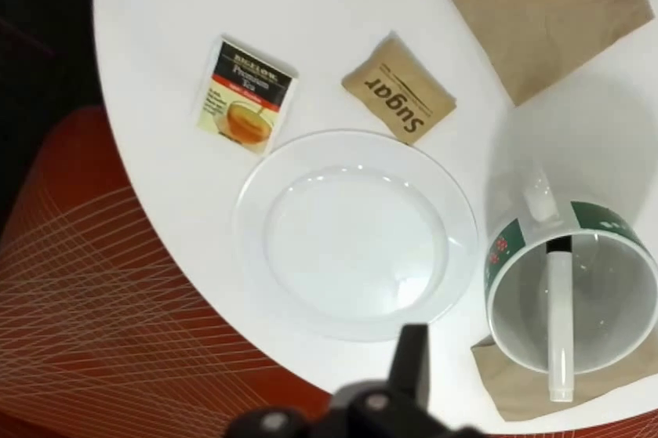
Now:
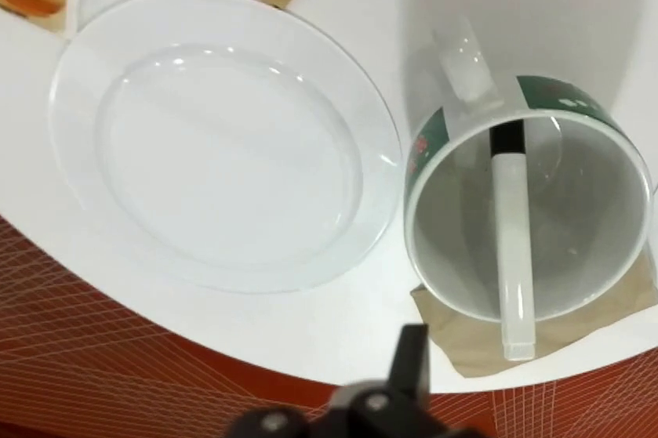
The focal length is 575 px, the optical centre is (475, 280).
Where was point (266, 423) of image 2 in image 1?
on the gripper
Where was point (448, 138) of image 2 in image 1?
[524, 243]
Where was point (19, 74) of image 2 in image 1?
[226, 178]
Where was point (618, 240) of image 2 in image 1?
[636, 318]
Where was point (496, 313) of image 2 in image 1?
[544, 366]
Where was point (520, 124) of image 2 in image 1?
[571, 235]
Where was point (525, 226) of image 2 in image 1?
[570, 305]
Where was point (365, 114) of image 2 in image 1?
[456, 216]
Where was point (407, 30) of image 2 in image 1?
[492, 162]
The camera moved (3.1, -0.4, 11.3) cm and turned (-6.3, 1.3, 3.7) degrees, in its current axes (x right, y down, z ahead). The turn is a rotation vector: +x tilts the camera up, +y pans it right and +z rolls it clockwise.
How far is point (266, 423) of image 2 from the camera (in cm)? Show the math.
Same point in image 1: it moves with the camera, so can't triangulate
Depth: about 10.5 cm
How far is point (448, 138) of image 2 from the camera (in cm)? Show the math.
Same point in image 1: (524, 243)
Lens distortion: small
Corrected for the turn = (524, 243) rotated by (6.3, -1.3, -3.7) degrees = (507, 176)
Disparity in x = 507 - 448 = 59 px
Pixels from centre = 507 - 475 = 32 px
Depth = (focal length * move right - pixels from centre * move ahead) / disparity = (575 * 3.1 - 32 * 11.3) / 59 = (1782.5 - 361.6) / 59 = 1420.9 / 59 = 24.1 cm
